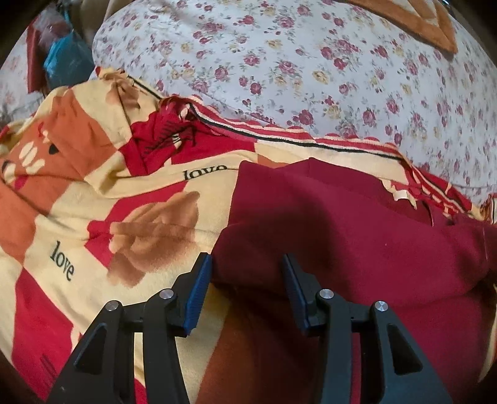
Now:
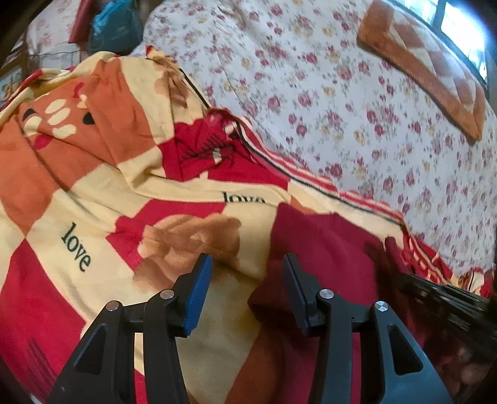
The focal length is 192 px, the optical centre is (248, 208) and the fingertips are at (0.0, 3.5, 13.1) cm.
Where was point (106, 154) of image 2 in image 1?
[73, 173]
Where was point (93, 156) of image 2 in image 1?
[63, 178]
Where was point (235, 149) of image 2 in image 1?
[196, 129]
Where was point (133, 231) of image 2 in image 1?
[104, 232]
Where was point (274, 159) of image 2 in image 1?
[236, 125]
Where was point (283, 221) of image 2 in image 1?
[245, 180]
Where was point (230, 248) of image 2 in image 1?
[188, 221]
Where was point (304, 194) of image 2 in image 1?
[275, 150]
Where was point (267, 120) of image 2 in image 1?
[219, 91]
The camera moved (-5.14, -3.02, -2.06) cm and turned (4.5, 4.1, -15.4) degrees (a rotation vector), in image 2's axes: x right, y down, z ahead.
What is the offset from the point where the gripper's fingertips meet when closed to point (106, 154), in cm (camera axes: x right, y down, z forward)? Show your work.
In image 1: (73, 173)
Lens distortion: too large to triangulate
Depth by eye ≈ 18.1 cm
Right of the camera ≈ -17.5 cm
Down from the camera ≈ -6.6 cm
From the fingertips = (right, down, depth) - fingertips = (-17.5, -6.6, 18.1) - (0.0, 3.5, 13.1) = (-17.5, -10.1, 5.0) cm
Would the fingertips close on that exact spot? no
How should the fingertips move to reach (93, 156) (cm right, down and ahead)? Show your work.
In image 1: (63, 178)
Lens distortion: too large to triangulate
Depth by eye ≈ 16.9 cm
Right of the camera ≈ -18.9 cm
Down from the camera ≈ -6.3 cm
From the fingertips = (right, down, depth) - fingertips = (-18.9, -6.3, 16.9) - (0.0, 3.5, 13.1) = (-18.9, -9.8, 3.8) cm
Would the fingertips close on that exact spot? no
